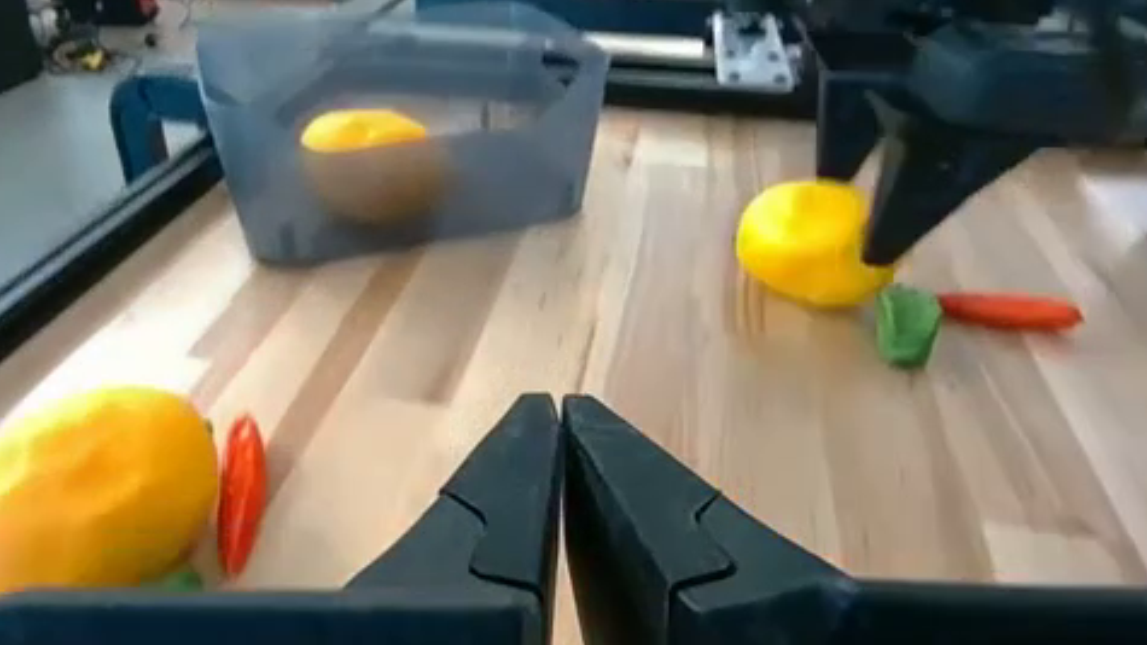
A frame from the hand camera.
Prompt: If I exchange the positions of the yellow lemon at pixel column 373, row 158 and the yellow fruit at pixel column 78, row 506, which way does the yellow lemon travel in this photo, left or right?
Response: Left

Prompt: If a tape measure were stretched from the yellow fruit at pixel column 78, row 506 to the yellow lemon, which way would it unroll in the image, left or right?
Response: Right

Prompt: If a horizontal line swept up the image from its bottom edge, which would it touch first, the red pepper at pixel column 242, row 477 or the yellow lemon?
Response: The red pepper

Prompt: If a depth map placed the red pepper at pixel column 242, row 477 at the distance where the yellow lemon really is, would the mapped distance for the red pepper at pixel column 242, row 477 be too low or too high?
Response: Too high

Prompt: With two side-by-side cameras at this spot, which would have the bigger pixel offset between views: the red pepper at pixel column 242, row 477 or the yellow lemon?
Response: The red pepper

